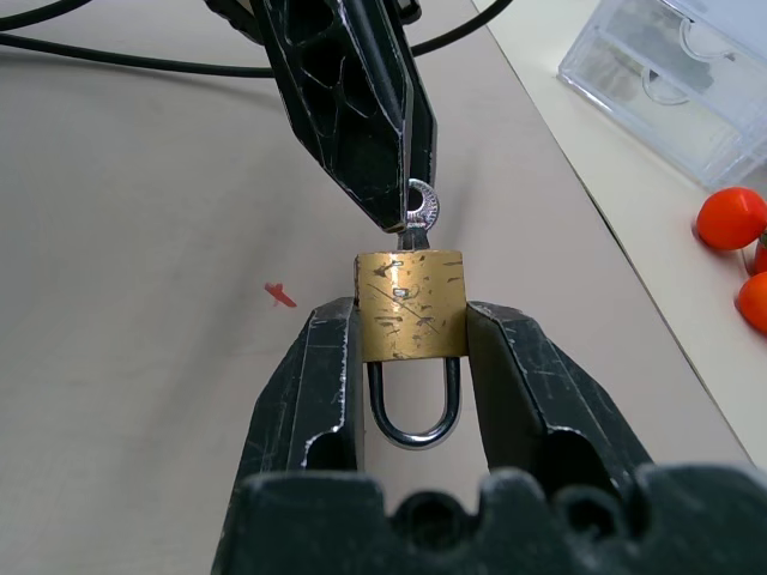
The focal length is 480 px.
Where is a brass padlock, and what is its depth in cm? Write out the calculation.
Position in the image: (411, 292)
Edges: (359, 308), (465, 301)
Size in the image = √((465 - 359)² + (308 - 301)²) = 106 px
True size ≈ 2.2 cm
Depth = focal length · true size / size in the image = 480 · 2.2 / 106 = 10.0 cm
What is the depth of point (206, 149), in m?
0.23
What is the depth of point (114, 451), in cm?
14.9
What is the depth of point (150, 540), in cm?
13.9
